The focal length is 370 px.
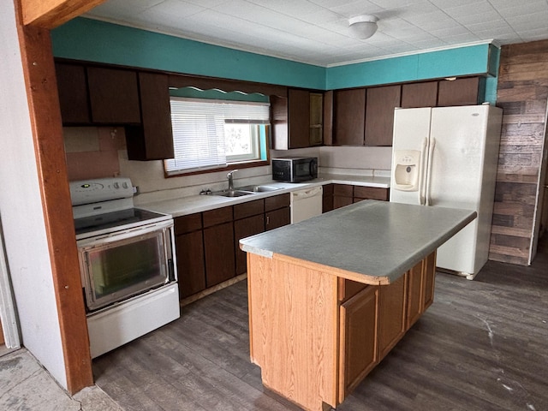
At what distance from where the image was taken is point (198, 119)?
3777 mm

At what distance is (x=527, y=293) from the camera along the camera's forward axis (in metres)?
3.39

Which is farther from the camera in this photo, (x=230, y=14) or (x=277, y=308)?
(x=230, y=14)

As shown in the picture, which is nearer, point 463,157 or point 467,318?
point 467,318

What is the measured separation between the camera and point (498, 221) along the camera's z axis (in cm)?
414

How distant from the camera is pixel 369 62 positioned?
14.7ft

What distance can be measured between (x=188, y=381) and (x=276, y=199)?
2116mm

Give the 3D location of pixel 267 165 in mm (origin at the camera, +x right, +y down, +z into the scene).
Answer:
(-80, -496, 4652)

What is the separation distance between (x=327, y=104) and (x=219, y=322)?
322cm

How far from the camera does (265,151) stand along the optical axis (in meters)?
4.63

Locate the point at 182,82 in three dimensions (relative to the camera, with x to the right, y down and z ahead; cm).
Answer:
(-81, -109, 331)

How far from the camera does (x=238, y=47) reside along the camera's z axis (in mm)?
3701

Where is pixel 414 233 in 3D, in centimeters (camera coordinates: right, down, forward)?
(82, 16, 216)

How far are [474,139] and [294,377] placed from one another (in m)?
2.76

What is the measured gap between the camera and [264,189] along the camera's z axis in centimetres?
420

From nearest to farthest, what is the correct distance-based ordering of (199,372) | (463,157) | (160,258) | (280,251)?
(280,251), (199,372), (160,258), (463,157)

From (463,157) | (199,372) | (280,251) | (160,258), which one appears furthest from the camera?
(463,157)

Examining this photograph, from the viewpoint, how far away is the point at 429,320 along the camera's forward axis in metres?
2.93

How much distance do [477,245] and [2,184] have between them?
401 centimetres

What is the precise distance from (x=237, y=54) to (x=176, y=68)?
78cm

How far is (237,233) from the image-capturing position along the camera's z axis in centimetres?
357

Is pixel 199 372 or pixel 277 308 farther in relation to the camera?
pixel 199 372

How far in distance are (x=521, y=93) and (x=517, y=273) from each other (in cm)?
185
